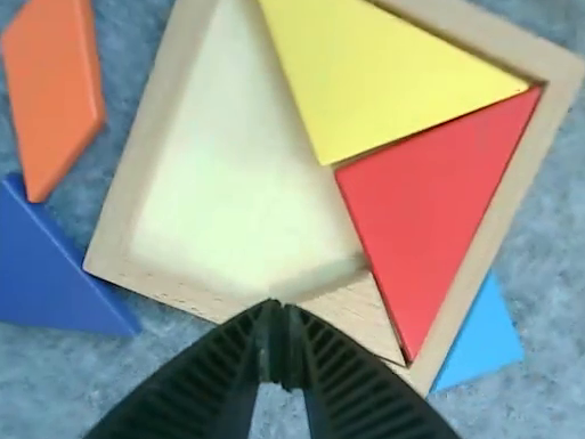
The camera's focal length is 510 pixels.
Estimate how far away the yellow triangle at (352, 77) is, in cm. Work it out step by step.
Physical size ≈ 4.6 cm
Opposite edges: (315, 152), (386, 12)
Size in pixels = √((386 − 315)² + (152 − 12)²) = 157 px
Depth = focal length × physical size / size in pixels = 510 × 4.6 / 157 = 14.9 cm
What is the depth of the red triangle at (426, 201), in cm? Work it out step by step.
Physical size ≈ 4.6 cm
Opposite edges: (349, 165), (477, 225)
Size in pixels = √((477 − 349)² + (225 − 165)²) = 141 px
Depth = focal length × physical size / size in pixels = 510 × 4.6 / 141 = 16.6 cm
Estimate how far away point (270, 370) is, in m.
0.111
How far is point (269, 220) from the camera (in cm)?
17.0
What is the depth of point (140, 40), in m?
0.160
